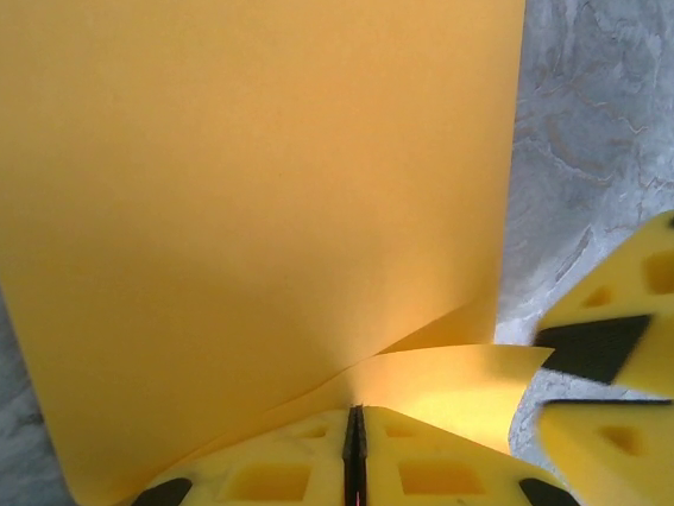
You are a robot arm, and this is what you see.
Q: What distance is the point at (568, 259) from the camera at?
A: 0.14 m
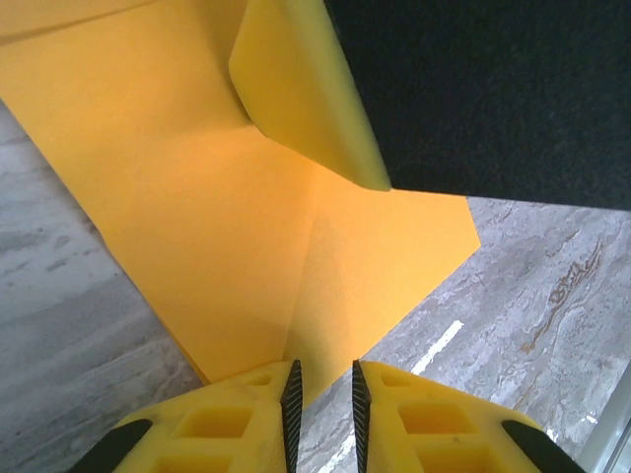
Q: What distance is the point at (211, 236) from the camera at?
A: 0.08 m
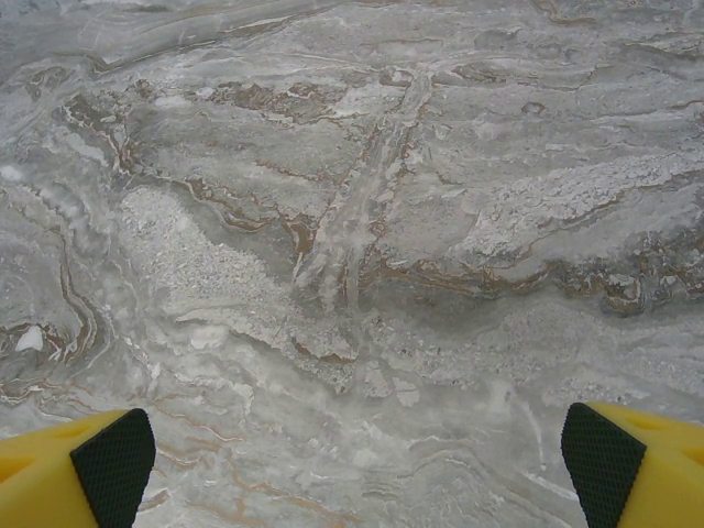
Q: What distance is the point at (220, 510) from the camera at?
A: 0.22 m
